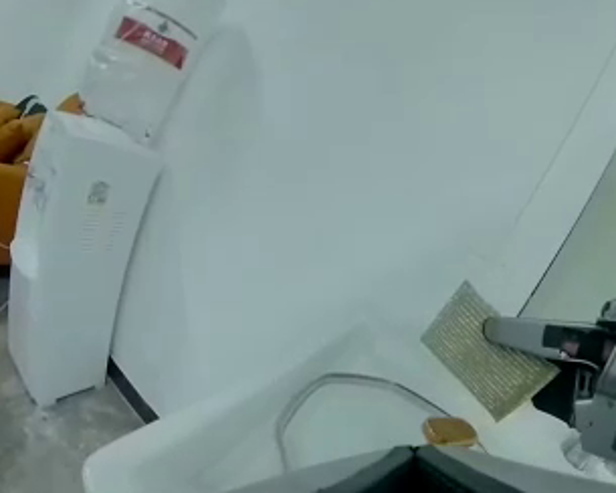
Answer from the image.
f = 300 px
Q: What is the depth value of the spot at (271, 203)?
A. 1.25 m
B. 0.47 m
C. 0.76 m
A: C
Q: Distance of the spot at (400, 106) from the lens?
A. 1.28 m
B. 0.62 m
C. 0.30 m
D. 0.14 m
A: B
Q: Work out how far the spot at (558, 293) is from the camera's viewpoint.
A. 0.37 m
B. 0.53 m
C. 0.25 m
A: B
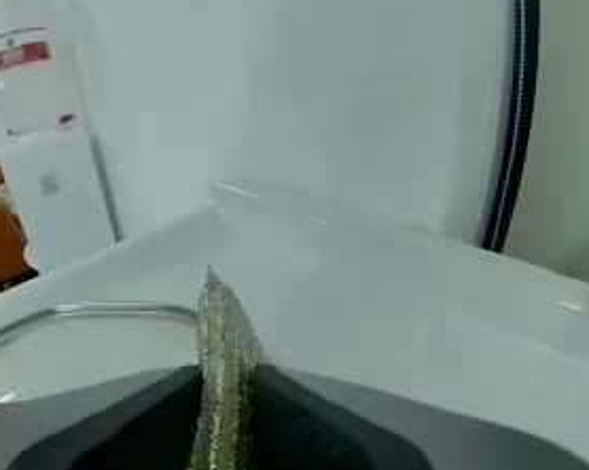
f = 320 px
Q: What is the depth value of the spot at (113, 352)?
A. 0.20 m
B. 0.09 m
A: A
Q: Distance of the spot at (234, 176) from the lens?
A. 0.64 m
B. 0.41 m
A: B
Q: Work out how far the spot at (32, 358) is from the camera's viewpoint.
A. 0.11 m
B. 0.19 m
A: B
